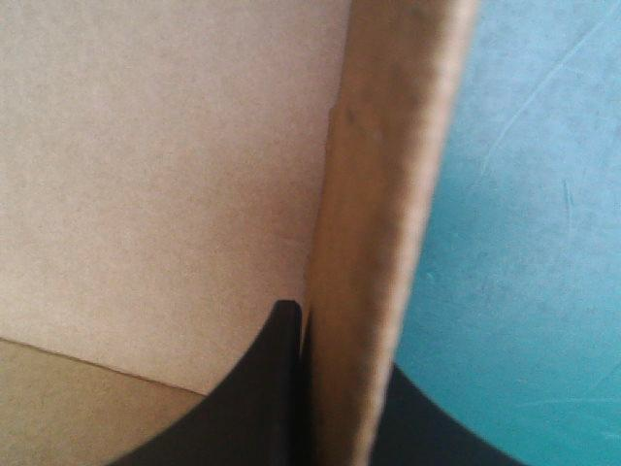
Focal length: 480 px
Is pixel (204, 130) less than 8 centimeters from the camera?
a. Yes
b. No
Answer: b
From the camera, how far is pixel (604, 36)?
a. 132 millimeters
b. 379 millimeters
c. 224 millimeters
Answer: a
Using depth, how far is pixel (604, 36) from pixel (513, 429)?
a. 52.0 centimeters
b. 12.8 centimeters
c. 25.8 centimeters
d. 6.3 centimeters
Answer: b
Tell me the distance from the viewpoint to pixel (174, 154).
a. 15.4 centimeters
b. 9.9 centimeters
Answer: a
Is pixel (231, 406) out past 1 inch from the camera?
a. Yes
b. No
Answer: a
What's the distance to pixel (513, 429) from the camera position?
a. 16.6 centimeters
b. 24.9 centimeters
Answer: a
